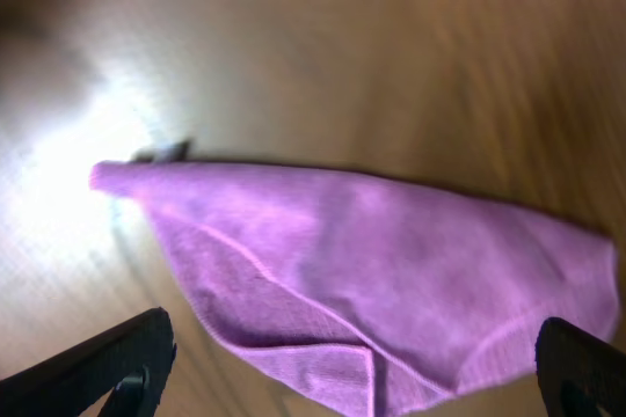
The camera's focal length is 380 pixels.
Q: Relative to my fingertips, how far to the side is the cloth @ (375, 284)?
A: 1.5 cm to the right.
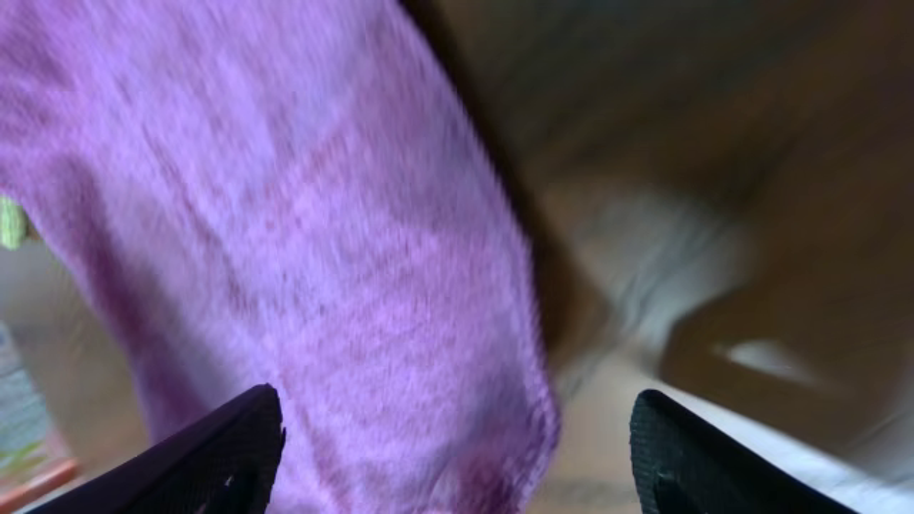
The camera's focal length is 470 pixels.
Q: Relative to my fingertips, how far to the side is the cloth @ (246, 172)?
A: 7.5 cm to the left.
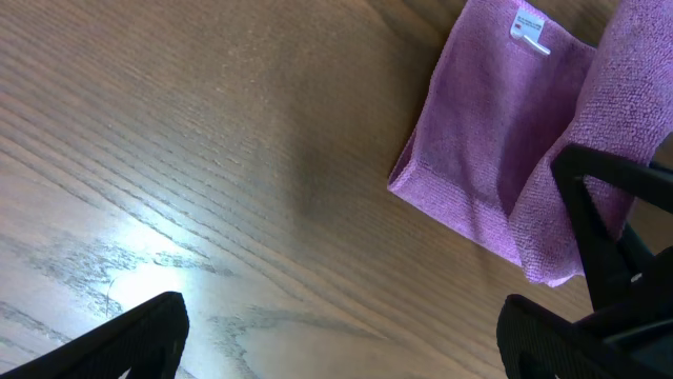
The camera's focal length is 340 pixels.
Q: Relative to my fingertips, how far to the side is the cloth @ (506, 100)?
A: 10.7 cm to the right.
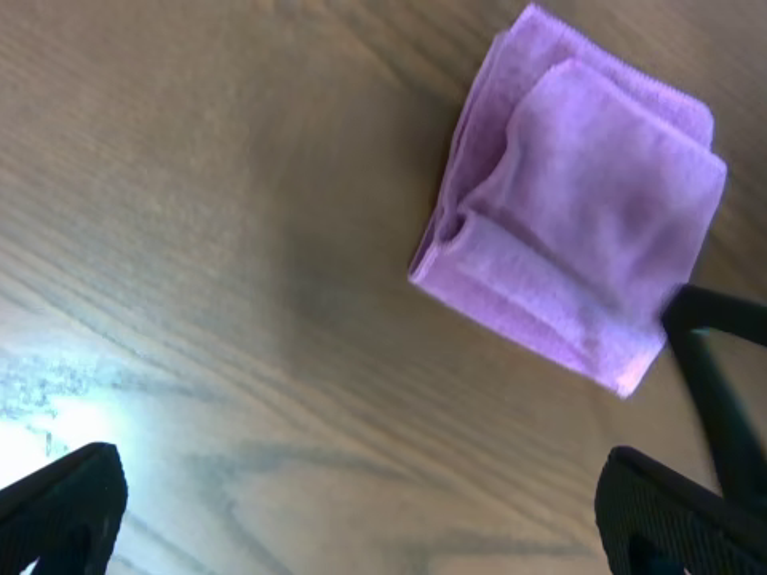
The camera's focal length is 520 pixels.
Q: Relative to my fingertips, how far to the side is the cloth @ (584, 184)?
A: 12.0 cm to the right.
